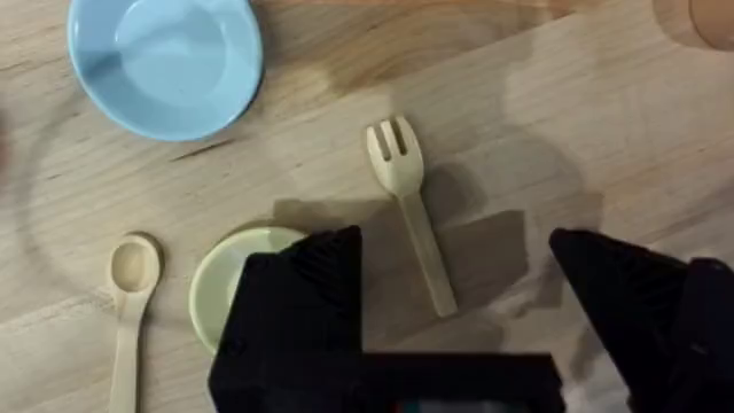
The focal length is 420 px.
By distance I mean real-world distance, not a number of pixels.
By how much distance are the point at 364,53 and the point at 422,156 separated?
5.8 cm

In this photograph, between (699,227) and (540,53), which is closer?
(540,53)

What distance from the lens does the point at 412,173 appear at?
21.4 cm

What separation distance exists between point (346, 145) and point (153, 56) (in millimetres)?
95

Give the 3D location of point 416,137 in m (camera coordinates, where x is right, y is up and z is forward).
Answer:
(0.027, 0.037, 0.213)

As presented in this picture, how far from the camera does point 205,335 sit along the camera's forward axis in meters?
0.21

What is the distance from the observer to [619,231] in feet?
0.79

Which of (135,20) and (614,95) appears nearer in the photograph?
(135,20)

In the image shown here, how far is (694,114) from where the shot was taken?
229 millimetres

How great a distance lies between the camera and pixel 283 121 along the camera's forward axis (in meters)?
0.20

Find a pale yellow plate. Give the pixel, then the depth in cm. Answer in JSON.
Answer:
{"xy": [218, 281], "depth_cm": 20.8}

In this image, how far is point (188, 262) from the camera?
212mm

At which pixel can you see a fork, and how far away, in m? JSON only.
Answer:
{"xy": [410, 207], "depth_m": 0.218}

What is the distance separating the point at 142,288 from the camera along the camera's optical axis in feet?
0.69

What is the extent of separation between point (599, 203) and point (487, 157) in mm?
72

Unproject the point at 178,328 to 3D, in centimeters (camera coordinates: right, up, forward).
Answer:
(-9.7, -6.2, 22.0)

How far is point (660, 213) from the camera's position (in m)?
0.24

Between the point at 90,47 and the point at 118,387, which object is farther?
the point at 118,387

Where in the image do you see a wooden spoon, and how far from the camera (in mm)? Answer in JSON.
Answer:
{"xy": [127, 291], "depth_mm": 209}

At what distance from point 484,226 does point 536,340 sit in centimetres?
8.1
